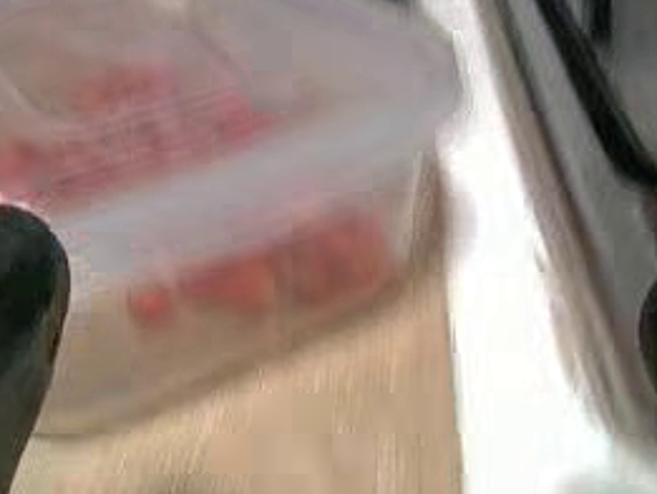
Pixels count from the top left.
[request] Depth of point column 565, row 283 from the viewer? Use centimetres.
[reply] 22.8 centimetres
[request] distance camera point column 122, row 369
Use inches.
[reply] 8.0 inches
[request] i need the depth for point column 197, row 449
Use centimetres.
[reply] 20.1 centimetres
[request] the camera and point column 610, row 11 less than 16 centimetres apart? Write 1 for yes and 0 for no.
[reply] 0
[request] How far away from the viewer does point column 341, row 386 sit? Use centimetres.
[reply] 21.2 centimetres
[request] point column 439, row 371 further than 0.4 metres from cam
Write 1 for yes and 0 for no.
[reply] 0
